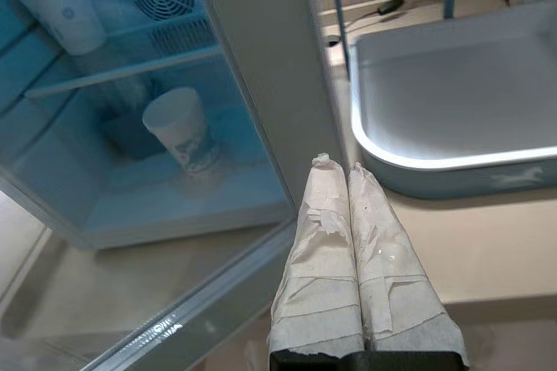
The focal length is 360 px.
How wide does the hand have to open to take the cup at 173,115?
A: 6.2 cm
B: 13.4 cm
A
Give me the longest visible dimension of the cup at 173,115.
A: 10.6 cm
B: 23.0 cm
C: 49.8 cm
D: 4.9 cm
A
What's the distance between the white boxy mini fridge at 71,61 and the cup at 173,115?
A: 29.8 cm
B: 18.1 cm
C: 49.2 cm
B
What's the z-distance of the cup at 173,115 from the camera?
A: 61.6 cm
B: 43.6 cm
B
